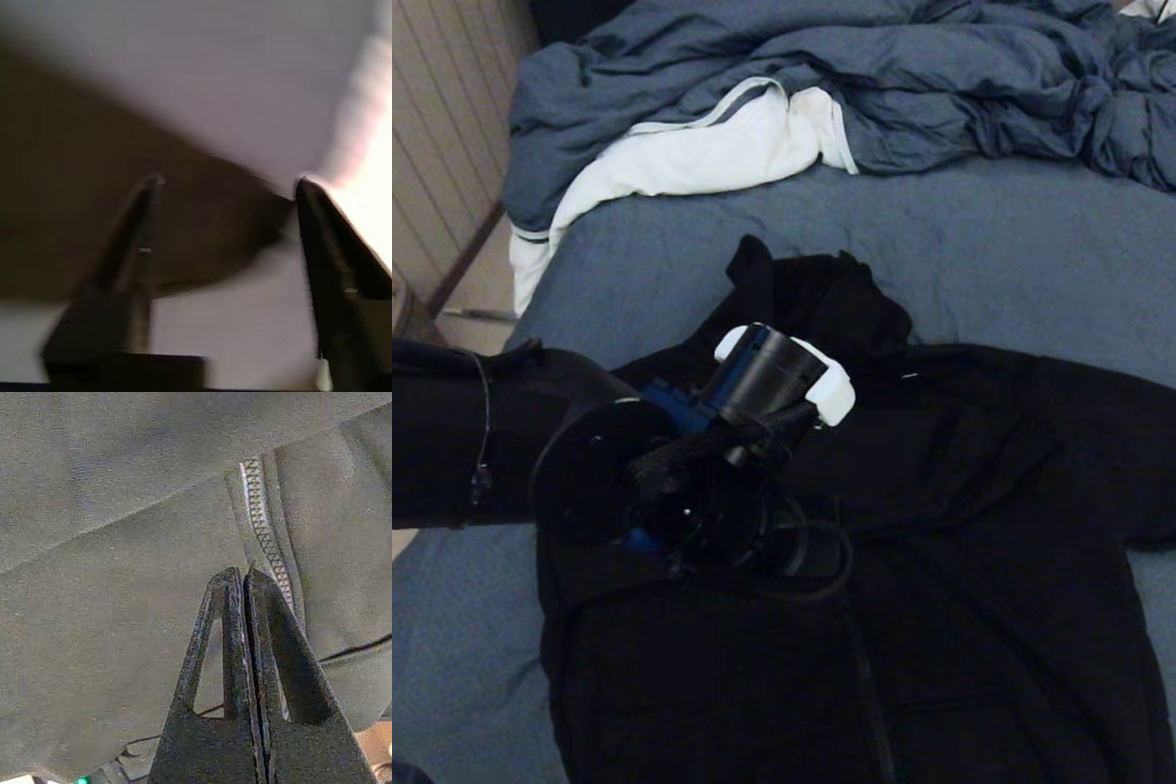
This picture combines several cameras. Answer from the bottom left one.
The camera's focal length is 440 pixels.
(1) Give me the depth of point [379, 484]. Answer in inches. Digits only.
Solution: 7.5
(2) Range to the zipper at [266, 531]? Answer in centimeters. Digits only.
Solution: 18.3
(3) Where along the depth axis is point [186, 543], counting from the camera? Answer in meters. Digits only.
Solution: 0.170
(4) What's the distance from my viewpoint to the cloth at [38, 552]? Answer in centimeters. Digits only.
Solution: 14.6
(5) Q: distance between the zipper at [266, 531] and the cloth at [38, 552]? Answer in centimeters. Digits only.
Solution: 8.9
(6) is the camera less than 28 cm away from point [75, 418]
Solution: yes
